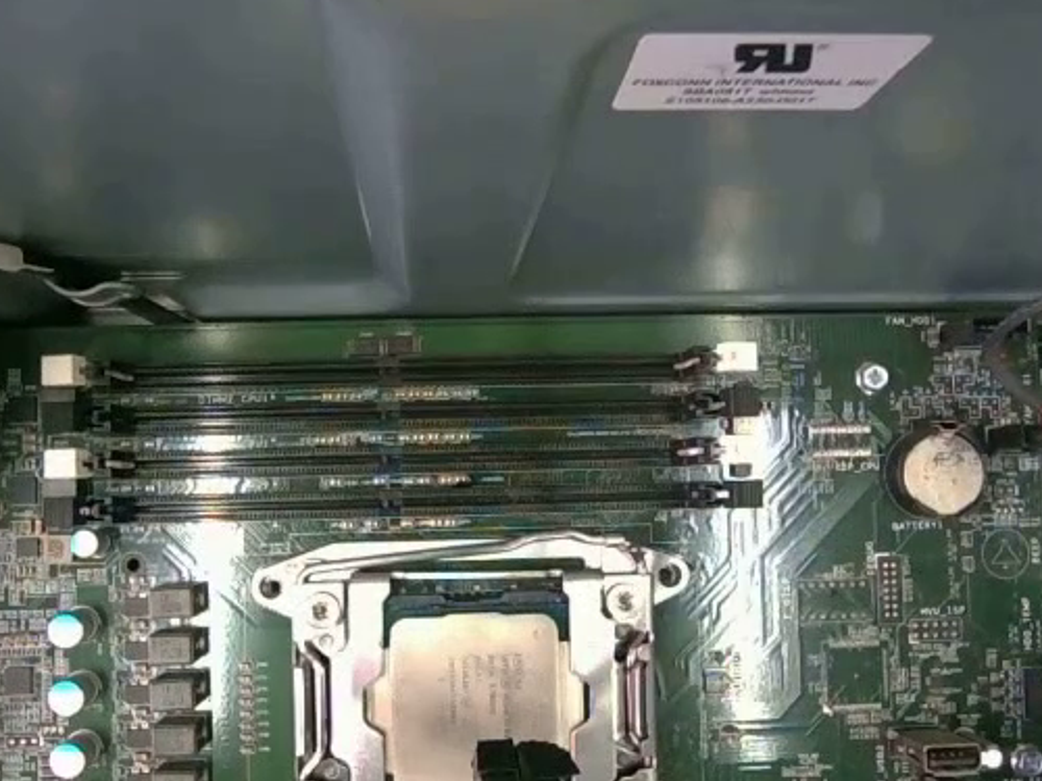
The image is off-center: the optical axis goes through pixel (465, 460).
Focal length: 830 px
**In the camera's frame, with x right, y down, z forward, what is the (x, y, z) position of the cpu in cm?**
0.4, 5.1, 18.7

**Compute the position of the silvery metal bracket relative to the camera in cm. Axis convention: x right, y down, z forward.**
-2.6, 5.2, 18.7

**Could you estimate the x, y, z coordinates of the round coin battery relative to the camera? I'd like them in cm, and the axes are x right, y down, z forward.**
11.4, 0.1, 19.6

